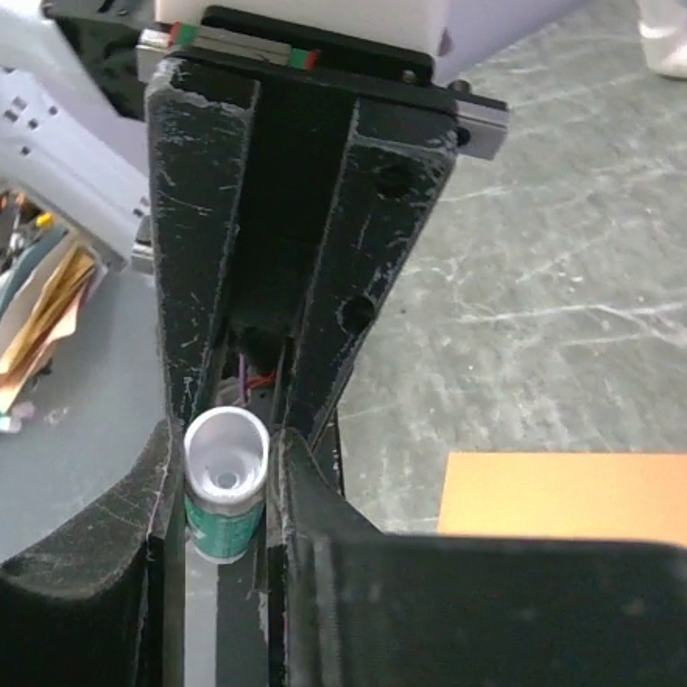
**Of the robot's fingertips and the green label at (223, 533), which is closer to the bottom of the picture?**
the green label at (223, 533)

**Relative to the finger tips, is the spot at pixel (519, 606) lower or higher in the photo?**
lower

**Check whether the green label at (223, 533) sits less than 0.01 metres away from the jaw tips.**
nope

